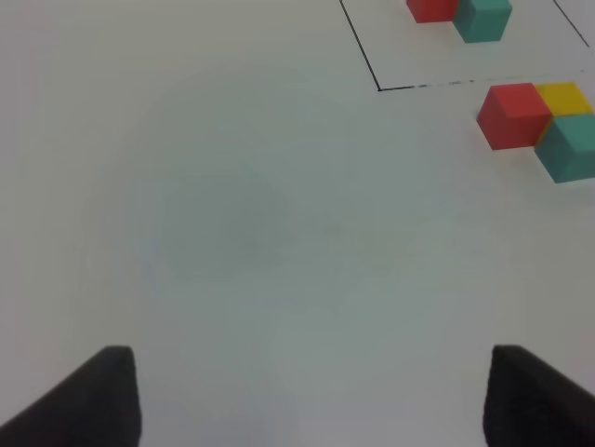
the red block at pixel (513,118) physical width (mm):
61
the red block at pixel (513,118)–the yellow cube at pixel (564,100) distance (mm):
49
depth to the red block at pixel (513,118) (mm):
479
